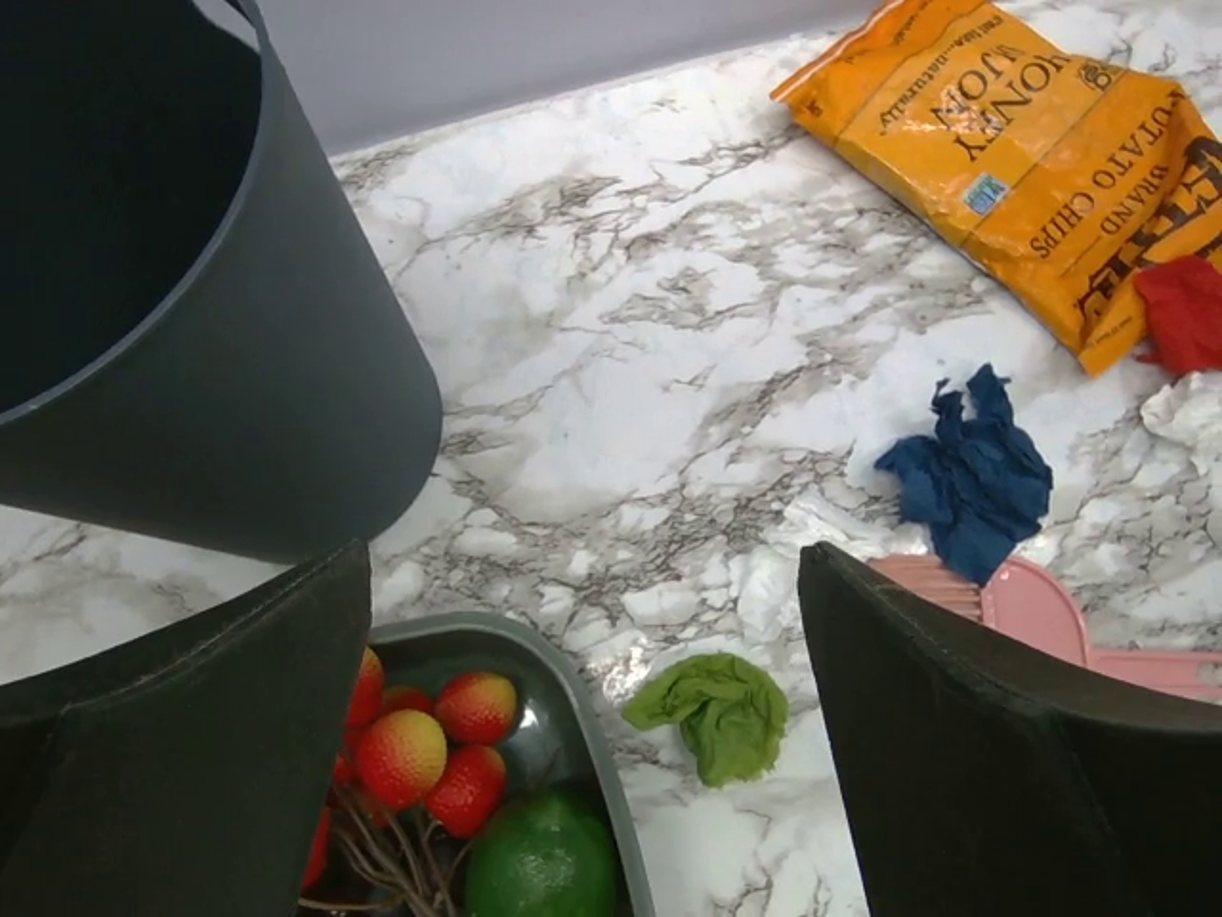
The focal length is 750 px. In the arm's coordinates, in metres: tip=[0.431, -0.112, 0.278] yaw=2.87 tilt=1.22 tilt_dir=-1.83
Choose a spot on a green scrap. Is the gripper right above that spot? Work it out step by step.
Green scrap: pixel (728, 705)
Spot straight below the gripper: (621, 671)
Error right in the picture ≈ 0.053 m
Error up in the picture ≈ -0.018 m
Picture right, in the arm's axes = (cos(yaw), sin(yaw)) = (cos(2.87), sin(2.87)) = (-0.963, 0.268)
Picture up, in the arm's axes = (-sin(yaw), cos(yaw)) = (-0.268, -0.963)
Move = error right · picture right + error up · picture up = 0.053 · (-0.963, 0.268) + (-0.018) · (-0.268, -0.963) = (-0.046, 0.032) m
New position = tip + move = (0.431, -0.112) + (-0.046, 0.032) = (0.385, -0.080) m
Distance to move = √((-0.046)² + 0.032²) = 0.056 m
Lined up (within 0.02 m)? 0.056 ≥ 0.02, so no
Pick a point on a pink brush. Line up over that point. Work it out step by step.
Pink brush: pixel (1024, 602)
Spot straight below the gripper: (621, 671)
Error right in the picture ≈ 0.209 m
Error up in the picture ≈ 0.031 m
Picture right, in the arm's axes = (cos(yaw), sin(yaw)) = (cos(2.87), sin(2.87)) = (-0.963, 0.268)
Picture up, in the arm's axes = (-sin(yaw), cos(yaw)) = (-0.268, -0.963)
Move = error right · picture right + error up · picture up = 0.209 · (-0.963, 0.268) + 0.031 · (-0.268, -0.963) = (-0.210, 0.026) m
New position = tip + move = (0.431, -0.112) + (-0.210, 0.026) = (0.221, -0.086) m
Distance to move = √((-0.210)² + 0.026²) = 0.212 m
Already lined up (within 0.02 m)? 0.212 ≥ 0.02, so no
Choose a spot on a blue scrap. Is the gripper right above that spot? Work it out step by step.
Blue scrap: pixel (974, 478)
Spot straight below the gripper: (621, 671)
Error right in the picture ≈ 0.187 m
Error up in the picture ≈ 0.095 m
Picture right, in the arm's axes = (cos(yaw), sin(yaw)) = (cos(2.87), sin(2.87)) = (-0.963, 0.268)
Picture up, in the arm's axes = (-sin(yaw), cos(yaw)) = (-0.268, -0.963)
Move = error right · picture right + error up · picture up = 0.187 · (-0.963, 0.268) + 0.095 · (-0.268, -0.963) = (-0.206, -0.041) m
New position = tip + move = (0.431, -0.112) + (-0.206, -0.041) = (0.225, -0.153) m
Distance to move = √((-0.206)² + (-0.041)²) = 0.210 m
Lined up (within 0.02 m)? 0.210 ≥ 0.02, so no
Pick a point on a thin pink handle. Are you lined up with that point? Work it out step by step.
Thin pink handle: pixel (1173, 673)
Spot straight below the gripper: (621, 671)
Error right in the picture ≈ 0.278 m
Error up in the picture ≈ -0.004 m
Picture right, in the arm's axes = (cos(yaw), sin(yaw)) = (cos(2.87), sin(2.87)) = (-0.963, 0.268)
Picture up, in the arm's axes = (-sin(yaw), cos(yaw)) = (-0.268, -0.963)
Move = error right · picture right + error up · picture up = 0.278 · (-0.963, 0.268) + (-0.004) · (-0.268, -0.963) = (-0.267, 0.078) m
New position = tip + move = (0.431, -0.112) + (-0.267, 0.078) = (0.164, -0.034) m
Distance to move = √((-0.267)² + 0.078²) = 0.278 m
Lined up (within 0.02 m)? 0.278 ≥ 0.02, so no
